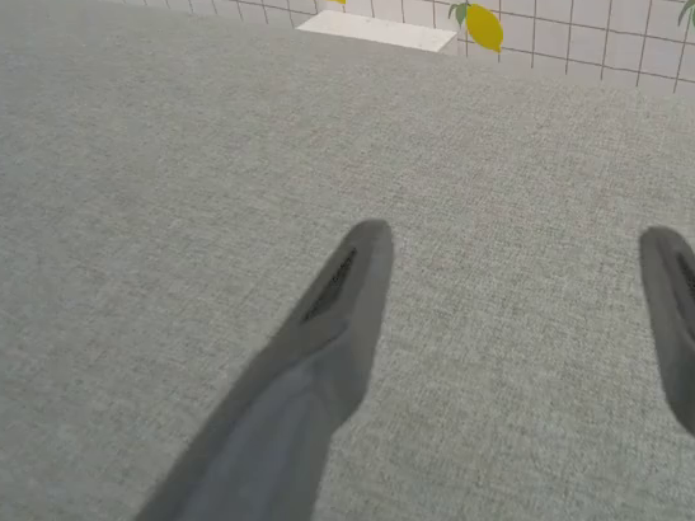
The distance between the camera and the point at (389, 117) comes out to 0.268 meters.
Depth-wise, of the point at (206, 261) and the point at (452, 392), the nearer is the point at (452, 392).
Of the point at (85, 149) and the point at (560, 336), the more remote from the camera is the point at (85, 149).
The camera sees the point at (207, 320) at a depth of 0.194 meters.
